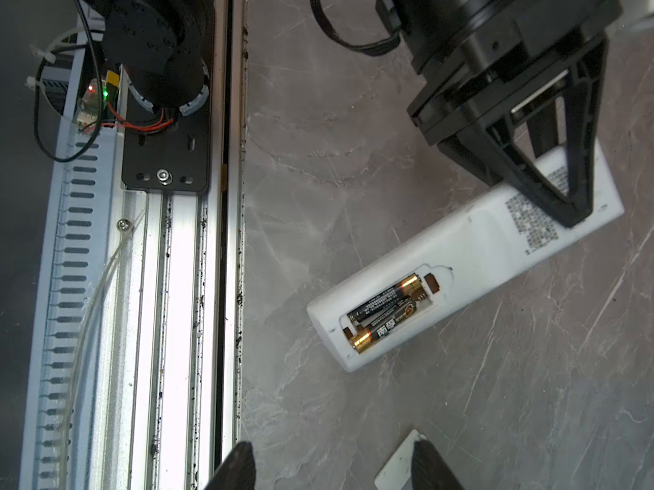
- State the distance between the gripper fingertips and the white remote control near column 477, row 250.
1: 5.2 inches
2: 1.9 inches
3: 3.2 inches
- 1: 5.2 inches
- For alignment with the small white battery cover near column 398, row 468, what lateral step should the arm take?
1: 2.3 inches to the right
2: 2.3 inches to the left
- 1: 2.3 inches to the right
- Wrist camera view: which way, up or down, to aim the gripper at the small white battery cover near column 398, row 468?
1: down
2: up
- 1: down
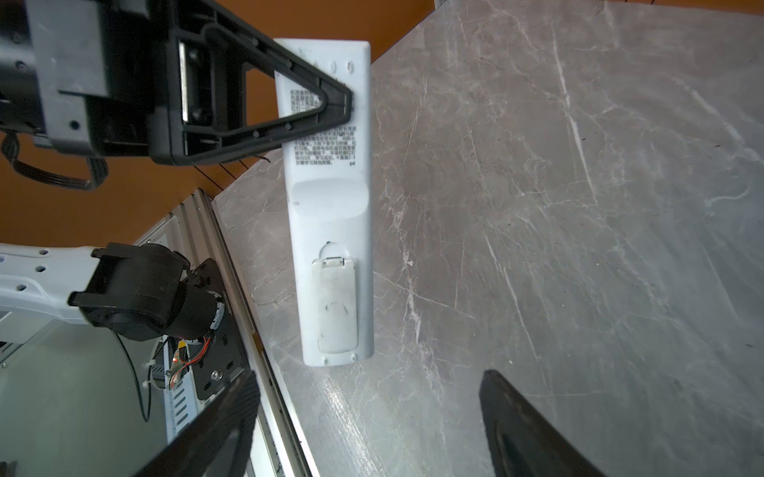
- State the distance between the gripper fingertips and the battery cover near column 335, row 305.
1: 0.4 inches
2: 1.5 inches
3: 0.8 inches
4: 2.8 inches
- 4: 2.8 inches
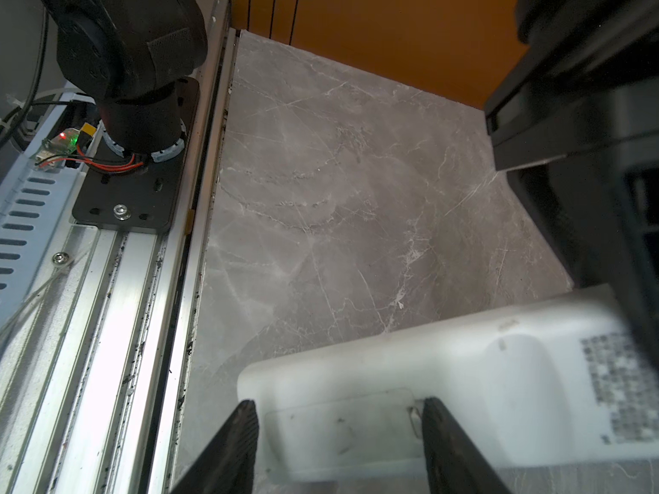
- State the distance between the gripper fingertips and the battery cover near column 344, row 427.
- 0.4 inches
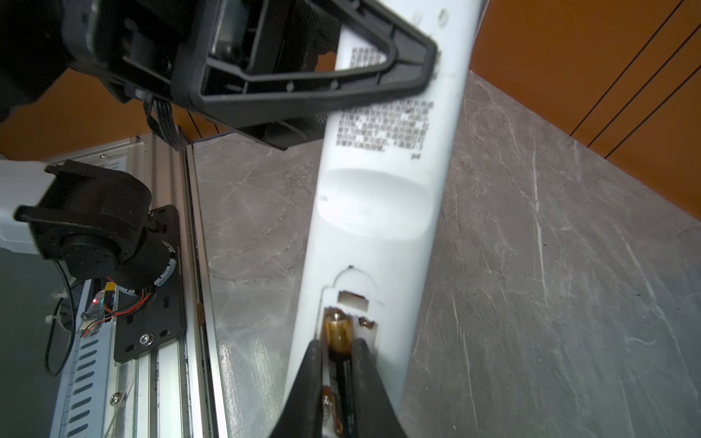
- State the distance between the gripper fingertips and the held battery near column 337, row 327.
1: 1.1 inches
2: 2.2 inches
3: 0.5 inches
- 3: 0.5 inches
